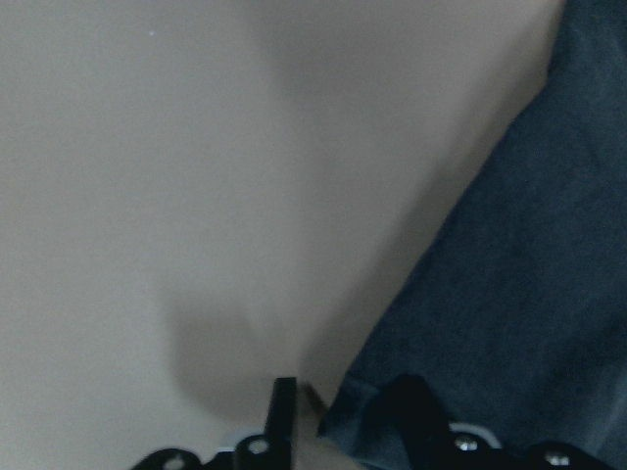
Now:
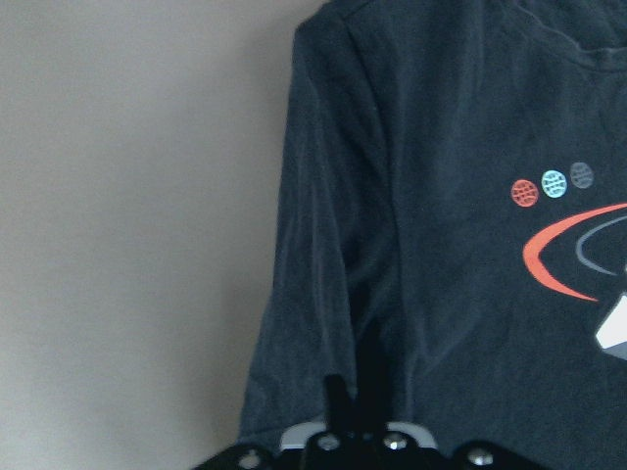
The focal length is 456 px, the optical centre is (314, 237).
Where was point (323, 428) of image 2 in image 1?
on the gripper
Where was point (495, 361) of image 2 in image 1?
out of view
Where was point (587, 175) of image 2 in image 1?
out of view
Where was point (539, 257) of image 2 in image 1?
out of view
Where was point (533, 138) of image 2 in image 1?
out of view
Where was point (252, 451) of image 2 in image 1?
on the gripper
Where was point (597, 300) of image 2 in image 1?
out of view
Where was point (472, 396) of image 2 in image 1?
out of view
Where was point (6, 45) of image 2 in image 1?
out of view
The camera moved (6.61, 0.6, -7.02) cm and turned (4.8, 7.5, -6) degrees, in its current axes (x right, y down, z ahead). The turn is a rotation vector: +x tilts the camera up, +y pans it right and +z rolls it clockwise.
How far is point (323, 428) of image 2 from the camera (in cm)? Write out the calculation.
Match in image 1: it moves with the camera, so can't triangulate
Depth by eye ≈ 11.9 cm
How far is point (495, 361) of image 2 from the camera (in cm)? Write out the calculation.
Match in image 1: out of view, so can't triangulate
Depth by eye ≈ 25.7 cm
